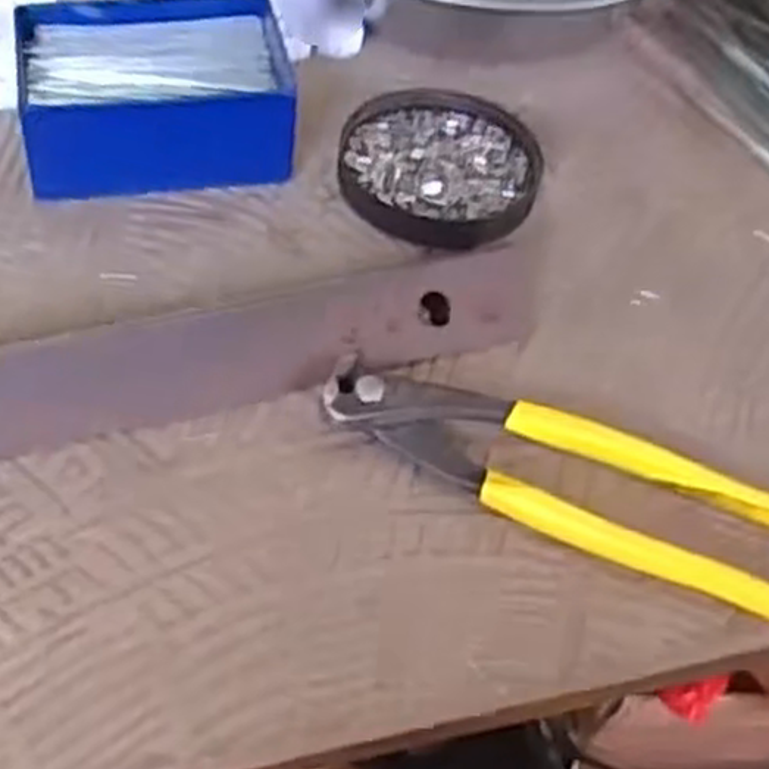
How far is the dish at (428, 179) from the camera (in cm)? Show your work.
Opposite edges: (337, 169), (544, 169)
Physical size: about 8.9 cm
Apparent size = 544 - 337 = 207 px
Focal length: about 1100 px
Distance = focal length * physical size / apparent size = 1100 * 8.9 / 207 = 47.3 cm
